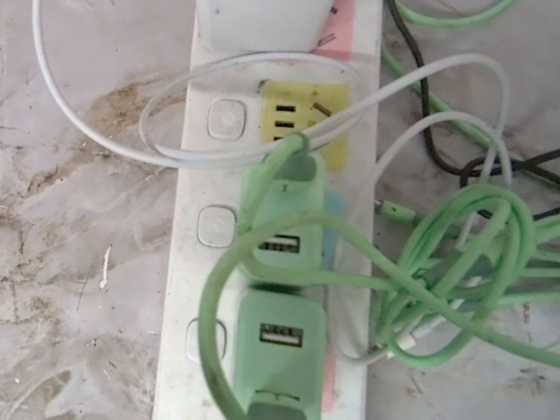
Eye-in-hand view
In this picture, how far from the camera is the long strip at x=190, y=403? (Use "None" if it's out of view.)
The long strip at x=190, y=403 sits about 19.6 centimeters away.
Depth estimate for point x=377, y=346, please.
About 21.9 centimeters.
